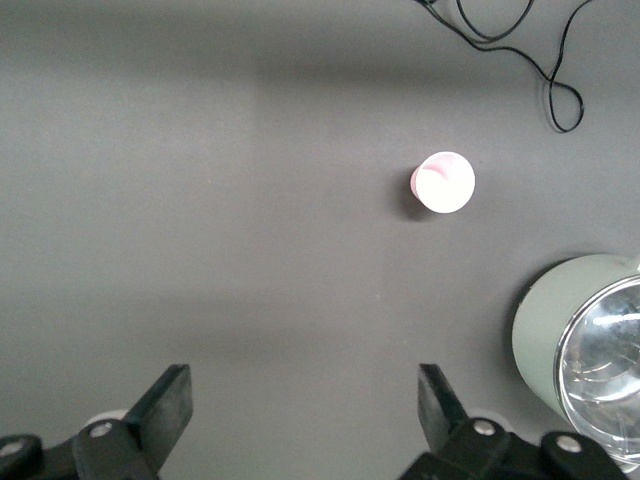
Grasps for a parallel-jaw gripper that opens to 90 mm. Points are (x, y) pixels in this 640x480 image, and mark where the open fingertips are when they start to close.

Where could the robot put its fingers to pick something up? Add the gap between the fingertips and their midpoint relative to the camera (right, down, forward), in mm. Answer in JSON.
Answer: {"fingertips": [[441, 148], [443, 216]], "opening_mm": 90, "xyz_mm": [160, -79, 519]}

